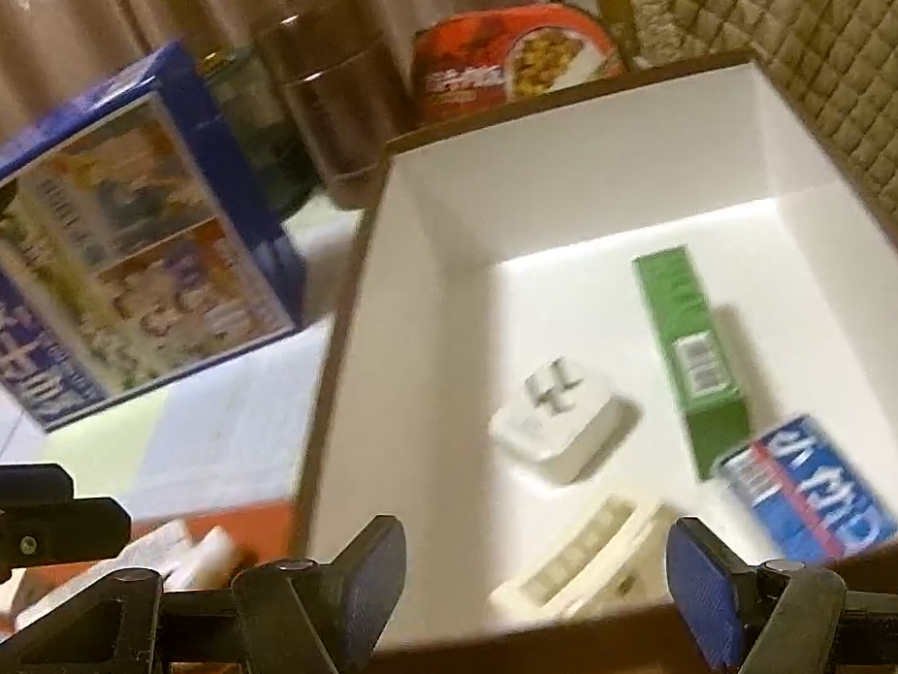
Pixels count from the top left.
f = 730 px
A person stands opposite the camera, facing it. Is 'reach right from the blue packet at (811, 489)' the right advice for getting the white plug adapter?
yes
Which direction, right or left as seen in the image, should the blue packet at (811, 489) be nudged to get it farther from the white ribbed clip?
right
